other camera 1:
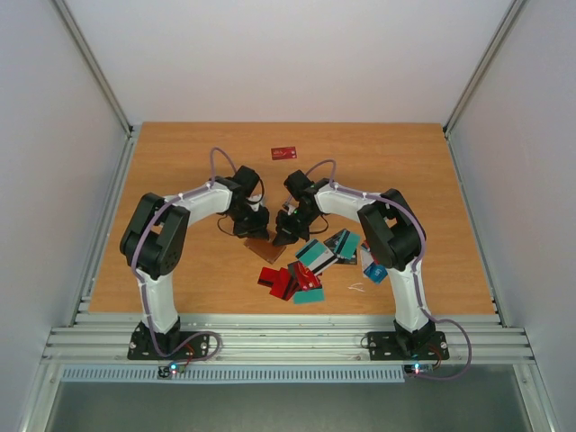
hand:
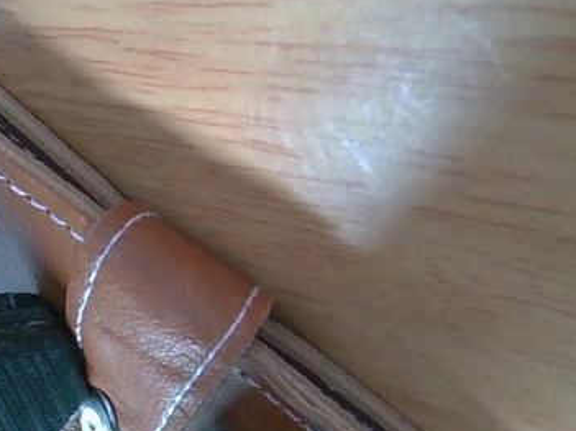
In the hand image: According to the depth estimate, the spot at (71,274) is 8 cm from the camera.
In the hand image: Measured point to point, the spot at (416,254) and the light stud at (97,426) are 5 cm apart.
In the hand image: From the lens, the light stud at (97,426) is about 9 cm away.
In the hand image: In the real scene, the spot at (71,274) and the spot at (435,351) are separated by 4 cm, point to point.
